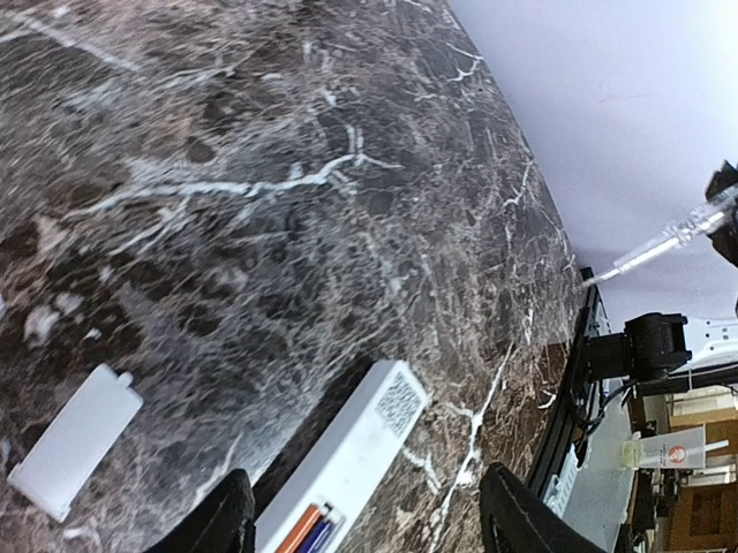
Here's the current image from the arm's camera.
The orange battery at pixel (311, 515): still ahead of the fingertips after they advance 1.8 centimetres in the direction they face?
Yep
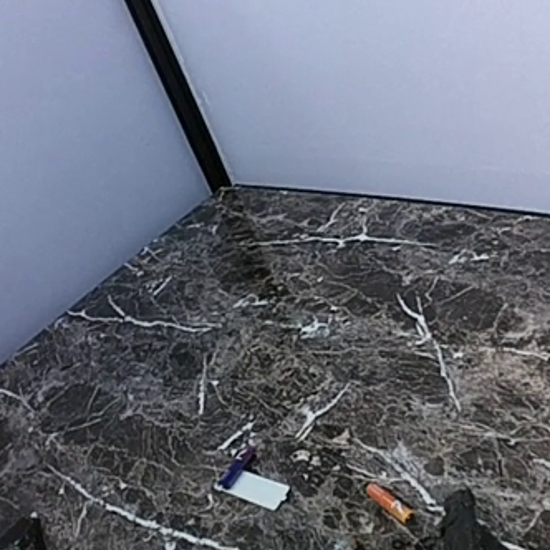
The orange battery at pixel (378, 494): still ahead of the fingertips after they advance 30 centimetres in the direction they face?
Nope
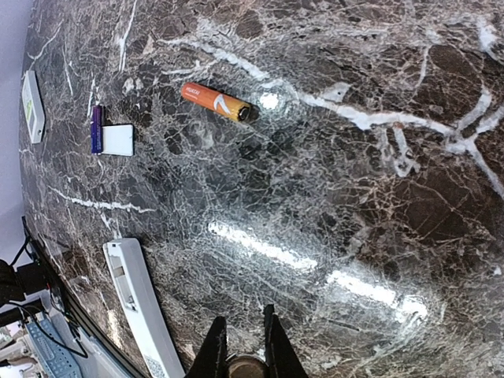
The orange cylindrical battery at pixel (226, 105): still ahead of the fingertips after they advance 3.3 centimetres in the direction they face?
Yep
